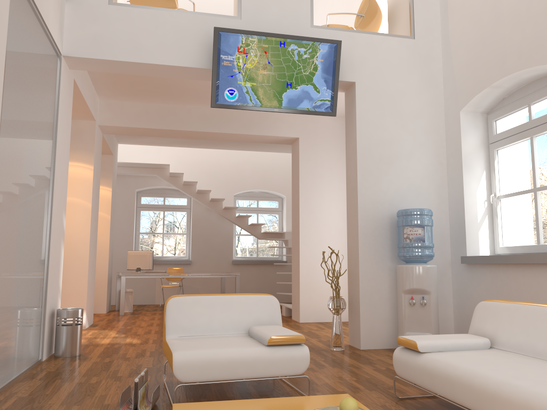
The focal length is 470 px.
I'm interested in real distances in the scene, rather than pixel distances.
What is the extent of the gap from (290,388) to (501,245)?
301cm

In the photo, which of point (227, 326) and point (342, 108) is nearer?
point (227, 326)

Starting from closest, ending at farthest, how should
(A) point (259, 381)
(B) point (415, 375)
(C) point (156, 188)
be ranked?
(B) point (415, 375), (A) point (259, 381), (C) point (156, 188)

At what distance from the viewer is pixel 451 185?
547 cm

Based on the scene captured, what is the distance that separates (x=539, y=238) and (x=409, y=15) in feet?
9.87

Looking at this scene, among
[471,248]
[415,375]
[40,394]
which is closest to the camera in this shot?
[415,375]

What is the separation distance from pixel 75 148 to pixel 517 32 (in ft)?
18.9

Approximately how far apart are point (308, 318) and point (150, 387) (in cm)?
429

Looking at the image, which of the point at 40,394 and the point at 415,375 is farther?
the point at 40,394

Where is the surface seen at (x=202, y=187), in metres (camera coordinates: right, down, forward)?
(-1.69, -0.42, 11.34)

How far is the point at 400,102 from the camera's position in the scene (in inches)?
218

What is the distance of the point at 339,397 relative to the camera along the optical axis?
2.67 metres

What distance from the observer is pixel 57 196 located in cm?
477

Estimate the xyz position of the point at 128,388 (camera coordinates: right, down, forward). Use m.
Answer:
(-0.92, 1.17, 3.02)

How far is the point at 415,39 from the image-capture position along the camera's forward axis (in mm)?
5690

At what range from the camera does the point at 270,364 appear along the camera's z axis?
3.10 metres

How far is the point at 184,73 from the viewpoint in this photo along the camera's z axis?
5.24 meters

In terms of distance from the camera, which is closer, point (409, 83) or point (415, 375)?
point (415, 375)

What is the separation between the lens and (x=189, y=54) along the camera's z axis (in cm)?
507

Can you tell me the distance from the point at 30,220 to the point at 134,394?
1.90 m

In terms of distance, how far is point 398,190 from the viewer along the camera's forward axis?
5.39 m

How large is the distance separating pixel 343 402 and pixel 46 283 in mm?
3314

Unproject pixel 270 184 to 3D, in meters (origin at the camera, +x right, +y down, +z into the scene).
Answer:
(-0.07, -0.50, 11.71)
